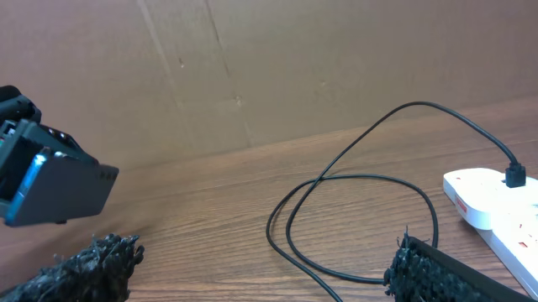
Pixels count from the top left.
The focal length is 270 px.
Q: Is the white power strip located on the left relative to the gripper in this image?
A: no
Q: Is the plug located on the left relative to the gripper in this image?
A: no
Q: how far till the fingertips are even with the plug
I need it in cm. Digits only.
A: 15.3
Q: What's the approach distance from the fingertips to the white power strip, in cm? Digits only.
A: 14.0
